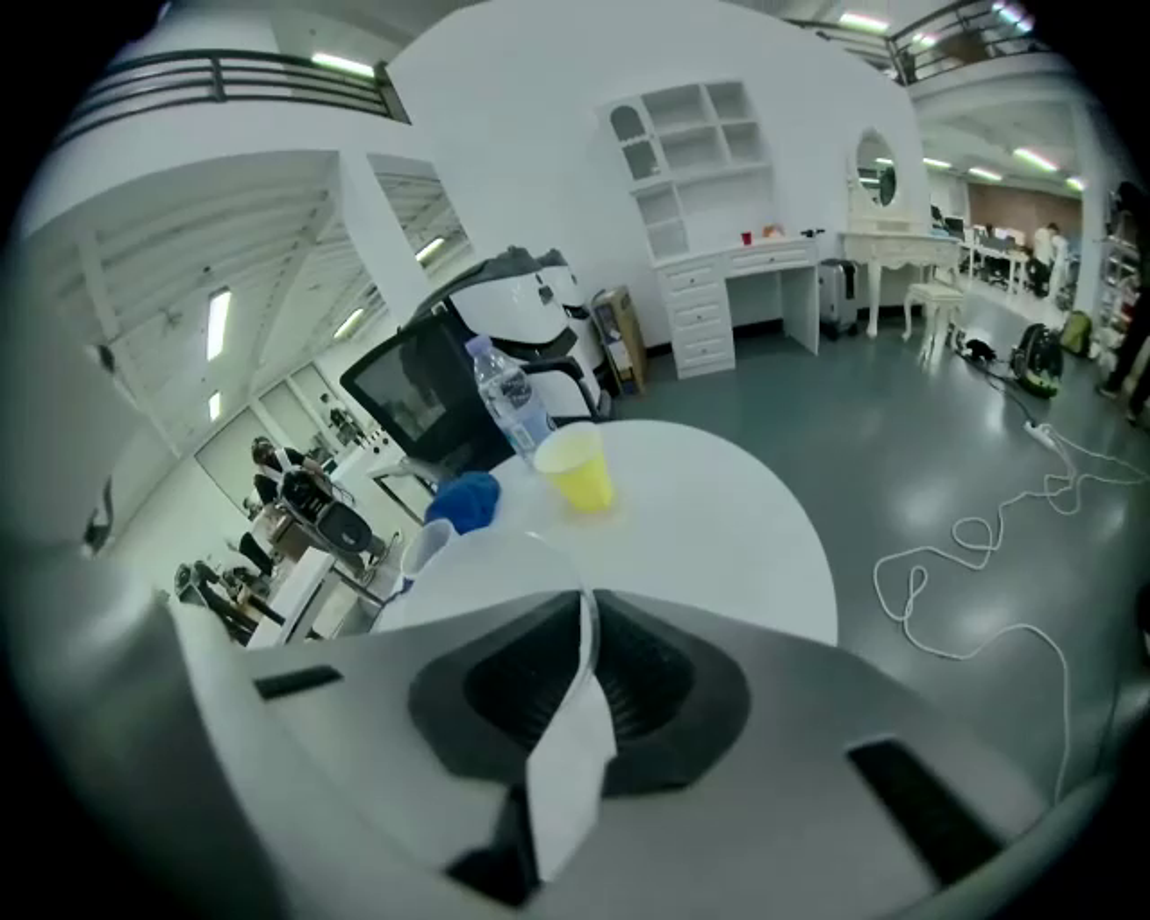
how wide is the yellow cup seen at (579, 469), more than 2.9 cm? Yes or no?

yes

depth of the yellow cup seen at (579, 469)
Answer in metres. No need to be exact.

I'd estimate 0.25 m.

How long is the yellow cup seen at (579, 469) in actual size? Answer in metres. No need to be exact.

About 0.09 m.

